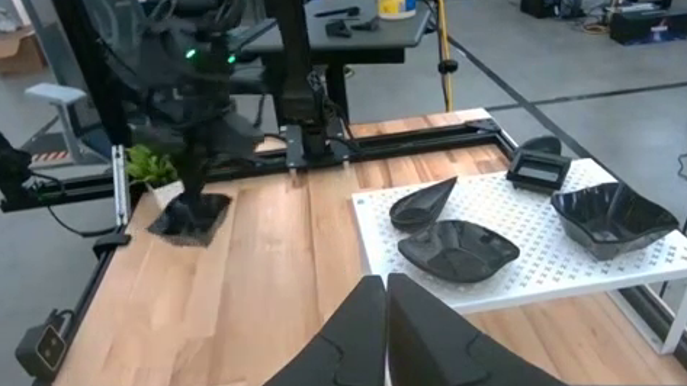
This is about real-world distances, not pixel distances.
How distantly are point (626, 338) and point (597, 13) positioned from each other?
4911 millimetres

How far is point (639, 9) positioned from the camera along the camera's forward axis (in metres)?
4.059

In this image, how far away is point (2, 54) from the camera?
15.021 ft

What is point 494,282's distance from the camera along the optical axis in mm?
442

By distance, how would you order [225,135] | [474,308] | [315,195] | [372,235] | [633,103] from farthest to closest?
1. [633,103]
2. [315,195]
3. [225,135]
4. [372,235]
5. [474,308]

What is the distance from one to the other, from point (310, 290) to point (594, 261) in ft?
1.167

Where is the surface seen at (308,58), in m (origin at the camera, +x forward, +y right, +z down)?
(0.846, -0.062, -0.237)

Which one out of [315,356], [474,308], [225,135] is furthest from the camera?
[225,135]

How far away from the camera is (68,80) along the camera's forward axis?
1.785m

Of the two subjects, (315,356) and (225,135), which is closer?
(315,356)

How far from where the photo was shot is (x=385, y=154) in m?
0.955

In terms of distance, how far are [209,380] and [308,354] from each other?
532mm

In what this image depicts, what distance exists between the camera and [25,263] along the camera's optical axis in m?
2.135

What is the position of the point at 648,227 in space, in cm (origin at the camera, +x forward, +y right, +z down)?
(43.8, 28.5, 3.2)

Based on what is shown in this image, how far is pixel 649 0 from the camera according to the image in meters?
4.346

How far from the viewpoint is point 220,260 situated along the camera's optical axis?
0.724 meters

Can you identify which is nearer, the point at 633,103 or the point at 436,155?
the point at 436,155

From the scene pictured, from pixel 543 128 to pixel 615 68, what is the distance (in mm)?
1194

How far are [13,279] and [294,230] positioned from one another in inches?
74.51

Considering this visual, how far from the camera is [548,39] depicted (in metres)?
4.209

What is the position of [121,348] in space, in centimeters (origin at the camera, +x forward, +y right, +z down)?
(58.9, -28.3, 19.9)

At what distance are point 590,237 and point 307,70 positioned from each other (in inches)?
22.44

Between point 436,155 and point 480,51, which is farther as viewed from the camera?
point 480,51
